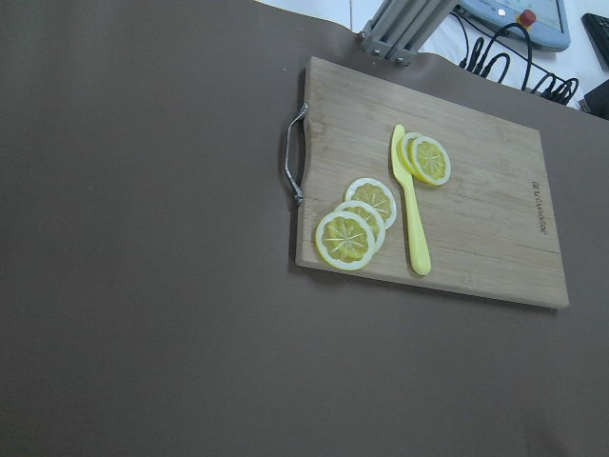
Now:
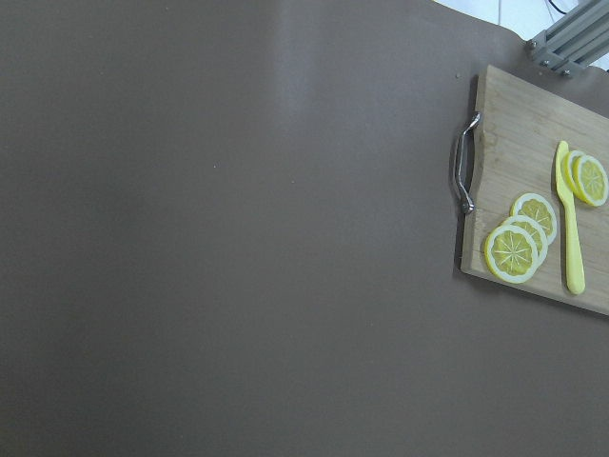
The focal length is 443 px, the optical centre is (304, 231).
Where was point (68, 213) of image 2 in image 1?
out of view
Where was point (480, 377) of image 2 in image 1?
[324, 375]
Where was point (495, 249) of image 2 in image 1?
[326, 238]
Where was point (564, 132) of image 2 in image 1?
[400, 117]
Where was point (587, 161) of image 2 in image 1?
[423, 142]
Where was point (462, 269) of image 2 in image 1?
[297, 263]
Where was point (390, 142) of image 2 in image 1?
[208, 140]
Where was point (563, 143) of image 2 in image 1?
[399, 127]
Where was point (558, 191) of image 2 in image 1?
[395, 174]
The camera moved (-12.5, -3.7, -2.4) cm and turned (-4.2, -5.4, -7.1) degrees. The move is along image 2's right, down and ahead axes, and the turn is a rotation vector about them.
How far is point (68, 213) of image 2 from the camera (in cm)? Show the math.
Match in image 1: out of view, so can't triangulate
Estimated depth ≈ 33.7 cm
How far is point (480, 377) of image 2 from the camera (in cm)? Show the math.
Match in image 1: (324, 375)
Lens distortion: small
Corrected for the turn = (324, 375) rotated by (4.2, 5.4, 7.1) degrees = (349, 345)
Shift in x = 349 − 480 = -131 px
Pixels from centre = 349 − 304 = 45 px
Depth = (focal length × move right − pixels from centre × move ahead) / shift = (443 × (-12.5) − 45 × (-2.4)) / (-131) = (-5537.5 − (-108)) / (-131) = -5429.5 / (-131) = 41.4 cm
